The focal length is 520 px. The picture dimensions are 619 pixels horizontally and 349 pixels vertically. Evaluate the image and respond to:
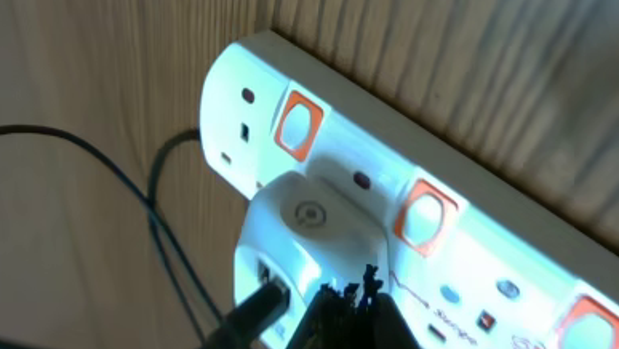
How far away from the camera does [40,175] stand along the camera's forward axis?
0.53 meters

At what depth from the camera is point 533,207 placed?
5.84 inches

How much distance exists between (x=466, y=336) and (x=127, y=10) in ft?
0.76

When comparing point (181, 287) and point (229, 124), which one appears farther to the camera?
point (181, 287)

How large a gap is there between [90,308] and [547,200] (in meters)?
0.66

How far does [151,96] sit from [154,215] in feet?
0.34

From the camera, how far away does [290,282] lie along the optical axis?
0.15 metres

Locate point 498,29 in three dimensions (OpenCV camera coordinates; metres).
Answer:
(0.052, -0.040, 0.135)

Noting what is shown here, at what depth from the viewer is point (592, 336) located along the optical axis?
0.13 m

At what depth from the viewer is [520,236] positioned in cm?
14.1

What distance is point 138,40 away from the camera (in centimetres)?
28.7

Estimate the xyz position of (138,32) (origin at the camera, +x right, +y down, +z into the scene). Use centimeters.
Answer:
(-9.1, -7.6, 28.3)

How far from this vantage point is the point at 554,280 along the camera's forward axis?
137 millimetres

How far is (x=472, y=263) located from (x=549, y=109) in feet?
0.16

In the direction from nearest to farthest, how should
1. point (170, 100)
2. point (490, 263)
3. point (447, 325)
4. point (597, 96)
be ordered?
point (597, 96) → point (490, 263) → point (447, 325) → point (170, 100)

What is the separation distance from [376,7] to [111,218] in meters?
0.37

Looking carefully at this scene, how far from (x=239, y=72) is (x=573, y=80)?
11.5cm

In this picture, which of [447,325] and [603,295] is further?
[447,325]

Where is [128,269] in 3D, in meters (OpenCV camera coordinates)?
(-0.160, 0.084, 0.496)

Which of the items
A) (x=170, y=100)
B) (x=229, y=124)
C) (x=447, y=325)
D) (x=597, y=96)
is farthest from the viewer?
(x=170, y=100)

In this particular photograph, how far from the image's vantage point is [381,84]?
0.575 feet

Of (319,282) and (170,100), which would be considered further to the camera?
(170,100)

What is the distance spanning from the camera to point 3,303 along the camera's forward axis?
60.6cm
